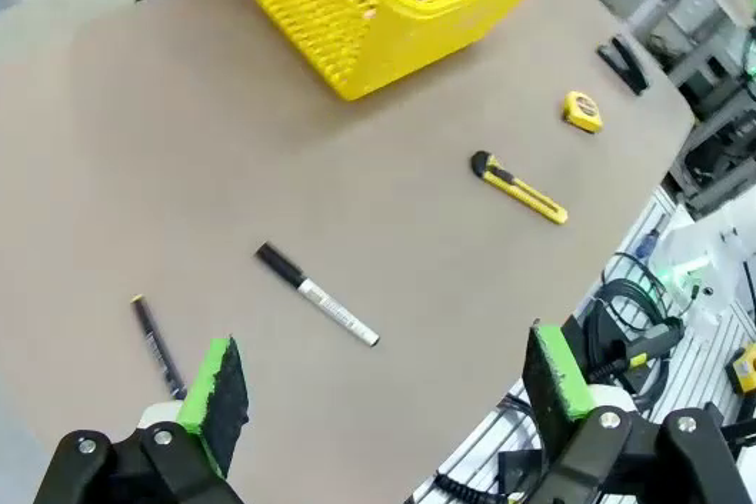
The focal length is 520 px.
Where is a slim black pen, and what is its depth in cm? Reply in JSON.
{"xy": [159, 346], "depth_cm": 38.4}
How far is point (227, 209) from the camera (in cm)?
47.3
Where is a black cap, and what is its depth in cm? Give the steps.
Position in the image: (280, 263)
Opposite edges: (259, 247), (302, 283)
Apparent size = √((302 − 259)² + (283 − 247)²) = 56 px
Real size ≈ 5.0 cm
Depth = focal length × real size ÷ apparent size = 520 × 5.0 ÷ 56 = 46.4 cm
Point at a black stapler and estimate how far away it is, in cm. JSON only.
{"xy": [625, 64], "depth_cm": 86.1}
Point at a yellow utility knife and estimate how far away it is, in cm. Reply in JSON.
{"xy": [518, 187], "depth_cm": 61.5}
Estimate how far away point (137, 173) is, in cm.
45.4
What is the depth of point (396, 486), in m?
0.401
